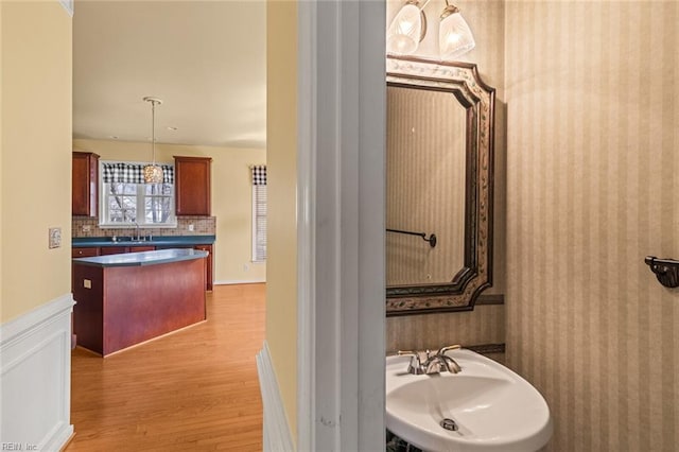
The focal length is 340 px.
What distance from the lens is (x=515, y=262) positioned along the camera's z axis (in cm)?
140

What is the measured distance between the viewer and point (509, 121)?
1407 mm

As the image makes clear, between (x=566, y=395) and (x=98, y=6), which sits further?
(x=98, y=6)

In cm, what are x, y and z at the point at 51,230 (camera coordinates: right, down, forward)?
(-149, 2, 175)

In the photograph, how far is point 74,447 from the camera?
1.92 meters

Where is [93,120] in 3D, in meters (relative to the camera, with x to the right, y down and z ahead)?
(-3.36, -1.44, 4.63)

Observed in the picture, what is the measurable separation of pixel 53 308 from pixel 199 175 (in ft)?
14.5

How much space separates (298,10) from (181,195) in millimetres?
5933

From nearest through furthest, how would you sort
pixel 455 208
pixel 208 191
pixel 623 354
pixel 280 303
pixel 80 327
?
pixel 280 303, pixel 623 354, pixel 455 208, pixel 80 327, pixel 208 191

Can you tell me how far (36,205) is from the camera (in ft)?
5.31

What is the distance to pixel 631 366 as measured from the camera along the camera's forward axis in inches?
40.0

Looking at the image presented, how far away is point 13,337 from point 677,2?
2586mm

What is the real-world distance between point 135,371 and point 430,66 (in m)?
3.19

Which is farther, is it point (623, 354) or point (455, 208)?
point (455, 208)

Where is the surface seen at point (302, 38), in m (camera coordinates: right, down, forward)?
(-0.05, -0.26, 0.47)

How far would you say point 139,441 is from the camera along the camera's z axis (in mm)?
1997

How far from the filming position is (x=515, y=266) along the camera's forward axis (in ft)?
4.59

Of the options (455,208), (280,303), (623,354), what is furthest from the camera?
(455,208)

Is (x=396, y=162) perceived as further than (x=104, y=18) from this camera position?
No

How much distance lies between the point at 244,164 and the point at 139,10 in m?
4.33

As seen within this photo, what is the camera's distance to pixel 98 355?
3.17 m

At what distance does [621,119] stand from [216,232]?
6185mm

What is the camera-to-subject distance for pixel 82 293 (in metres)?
3.33
